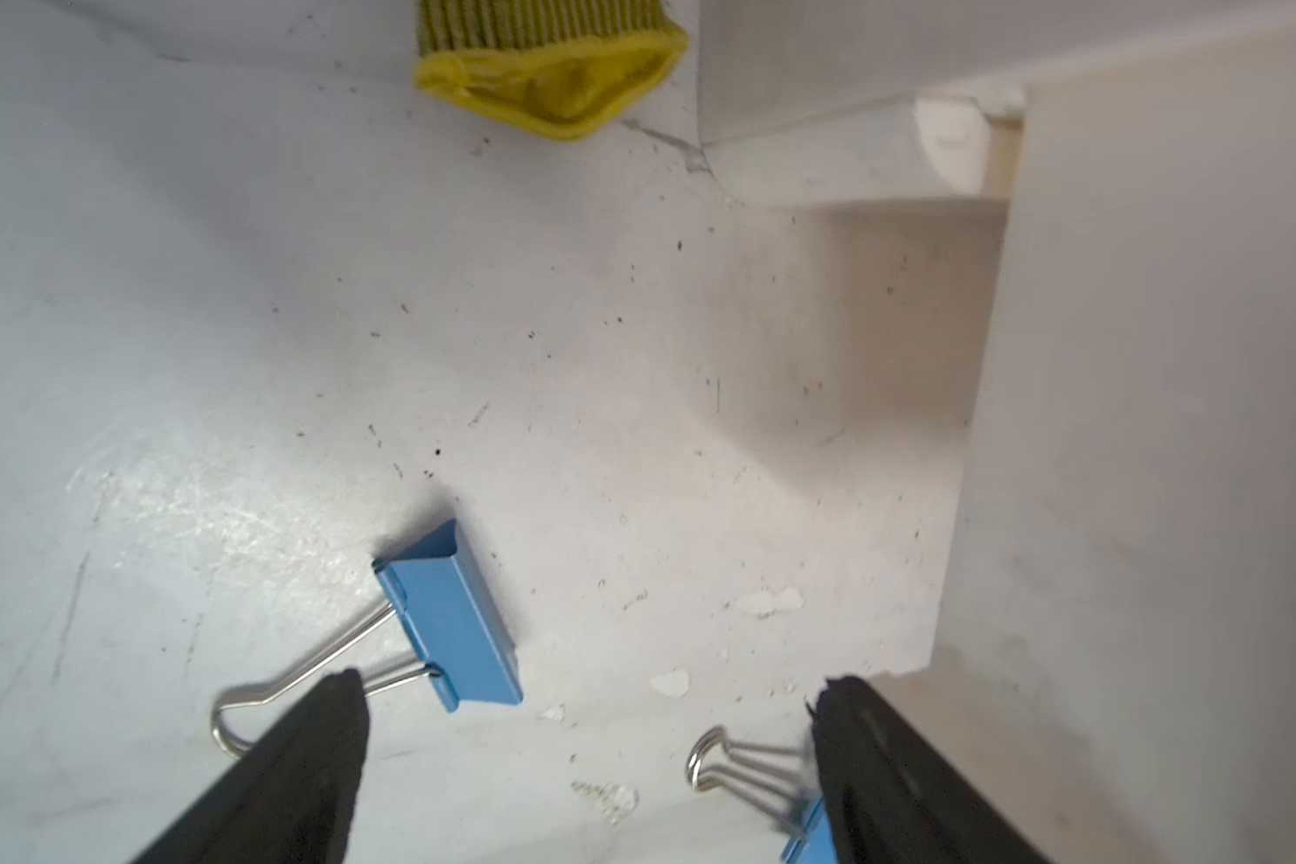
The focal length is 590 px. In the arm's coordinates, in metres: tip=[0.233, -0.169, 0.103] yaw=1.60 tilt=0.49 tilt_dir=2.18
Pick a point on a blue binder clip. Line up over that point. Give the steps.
Blue binder clip: at (442, 604)
Where the gripper would land: (478, 495)
Error right in the picture ≈ -0.014 m
Error up in the picture ≈ -0.025 m
Picture right, in the arm's axes = (cos(yaw), sin(yaw)) = (cos(1.60), sin(1.60)) = (-0.029, 1.000)
Picture up, in the arm's axes = (-sin(yaw), cos(yaw)) = (-1.000, -0.029)
Move = error right × picture right + error up × picture up = -0.014 × (-0.029, 1.000) + (-0.025) × (-1.000, -0.029) = (0.025, -0.013) m
New position = tip + move = (0.233, -0.169) + (0.025, -0.013) = (0.258, -0.182) m
Distance to move = √(0.025² + (-0.013)²) = 0.028 m
Already lined up (within 0.02 m)? 0.028 ≥ 0.02, so no
